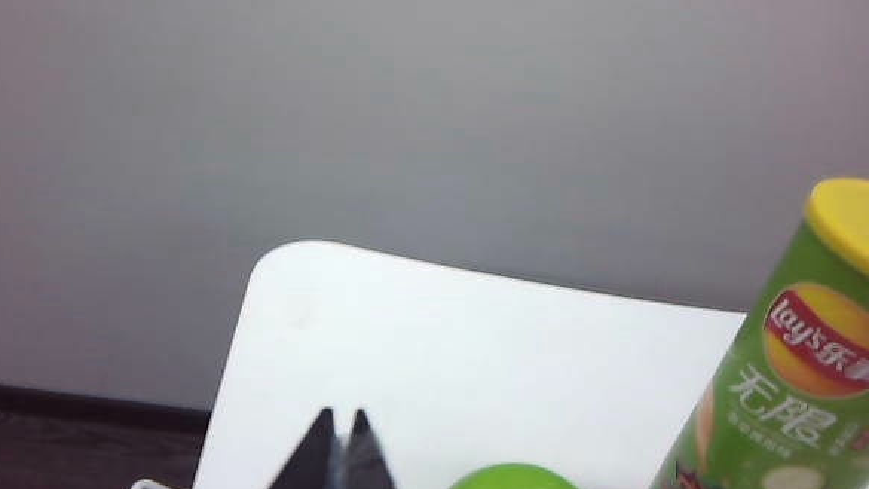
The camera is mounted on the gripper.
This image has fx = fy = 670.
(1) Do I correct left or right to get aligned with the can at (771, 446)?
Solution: right
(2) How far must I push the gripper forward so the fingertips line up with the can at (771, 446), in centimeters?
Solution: about 11.2 cm
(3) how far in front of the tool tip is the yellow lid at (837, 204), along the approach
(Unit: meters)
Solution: about 0.145 m
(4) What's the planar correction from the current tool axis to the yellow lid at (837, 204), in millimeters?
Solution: 164 mm right and 52 mm down
